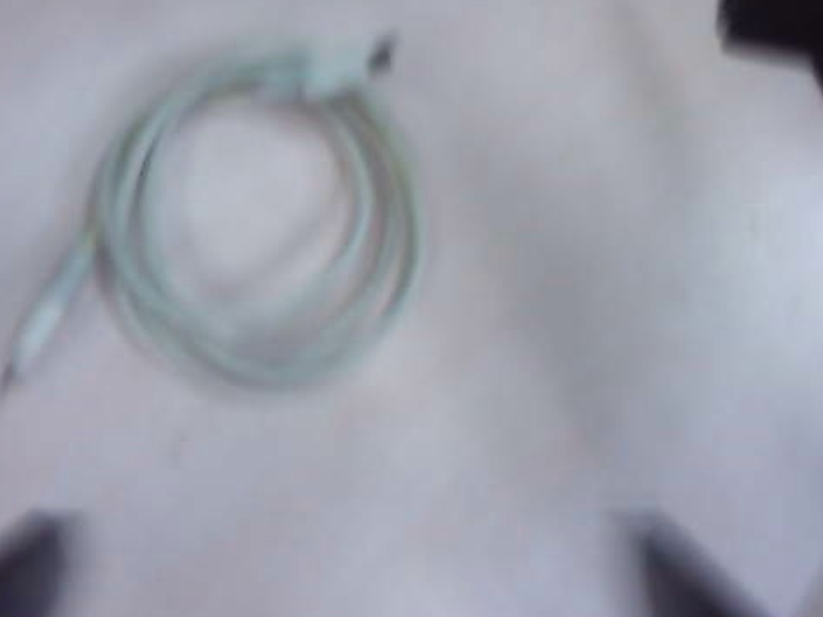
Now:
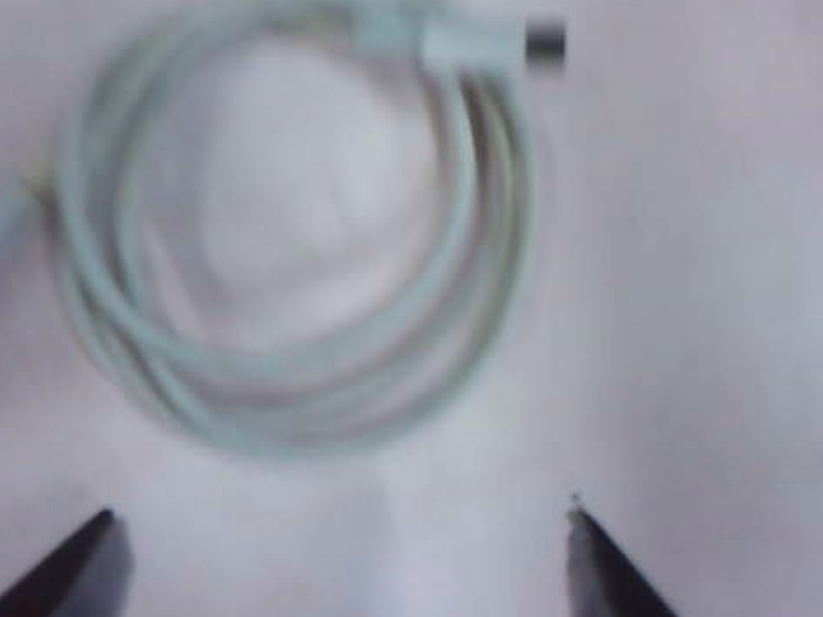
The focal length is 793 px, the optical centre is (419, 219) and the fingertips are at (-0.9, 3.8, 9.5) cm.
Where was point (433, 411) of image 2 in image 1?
[393, 317]
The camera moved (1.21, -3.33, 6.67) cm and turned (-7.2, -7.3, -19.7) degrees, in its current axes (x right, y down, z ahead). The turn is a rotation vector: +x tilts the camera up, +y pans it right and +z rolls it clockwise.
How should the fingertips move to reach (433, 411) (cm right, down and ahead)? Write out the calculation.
Match in image 1: (393, 317)
Lens distortion: small
Corrected for the turn = (393, 317) rotated by (7.2, 7.3, 19.7) degrees = (478, 222)
Parallax in y = 222 - 411 = -189 px
Pixels from centre = 222 - 219 = 3 px
Depth = (focal length * move down - pixels from centre * move ahead) / parallax = (793 * (-3.33) - 3 * 6.67) / (-189) = (-2640.69 - 20.01) / (-189) = -2660.7 / (-189) = 14.1 cm
Right of the camera = (x - centre x) * depth / focal length = (433 - 419) * 14.1 / 793 = 0.2 cm
Down from the camera = (y - centre y) * depth / focal length = (411 - 219) * 14.1 / 793 = 3.4 cm
From the fingertips = (right, down, depth) - fingertips = (0.2, 3.4, 14.1) - (-0.9, 3.8, 9.5) = (1.1, -0.4, 4.6) cm
Between the fingers? no
